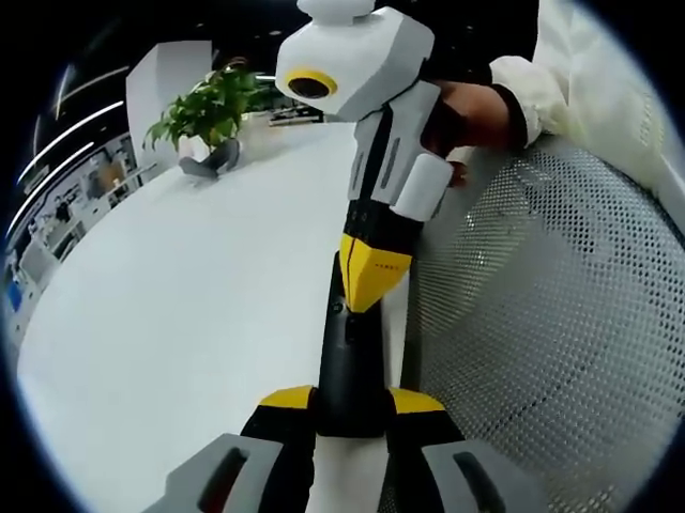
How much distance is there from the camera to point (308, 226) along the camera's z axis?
0.852 ft

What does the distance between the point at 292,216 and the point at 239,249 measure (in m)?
0.084

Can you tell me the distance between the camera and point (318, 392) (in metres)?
0.105

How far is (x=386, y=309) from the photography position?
0.170m

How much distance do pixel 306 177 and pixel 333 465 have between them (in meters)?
0.418

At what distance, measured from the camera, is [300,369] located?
13.5 cm

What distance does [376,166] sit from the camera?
0.409 ft

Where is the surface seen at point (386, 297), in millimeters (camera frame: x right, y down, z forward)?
(26, 19, 178)

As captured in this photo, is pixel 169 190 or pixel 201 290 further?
pixel 169 190

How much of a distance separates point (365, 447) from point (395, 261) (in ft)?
0.345

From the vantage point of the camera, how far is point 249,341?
0.489 ft

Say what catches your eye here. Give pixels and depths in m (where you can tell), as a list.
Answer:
- remote control (348, 358): 0.126 m
- white mesh sheet (545, 321)
- green plant (203, 112): 0.382 m
- table (183, 289): 0.187 m

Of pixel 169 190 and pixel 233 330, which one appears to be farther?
pixel 169 190

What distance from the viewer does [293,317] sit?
165mm

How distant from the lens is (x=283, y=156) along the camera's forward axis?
1.767 ft

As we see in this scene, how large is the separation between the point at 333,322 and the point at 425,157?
0.111 m

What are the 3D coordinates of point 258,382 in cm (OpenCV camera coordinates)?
(-6.2, 7.1, 12.7)

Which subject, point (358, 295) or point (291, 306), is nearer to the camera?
point (358, 295)
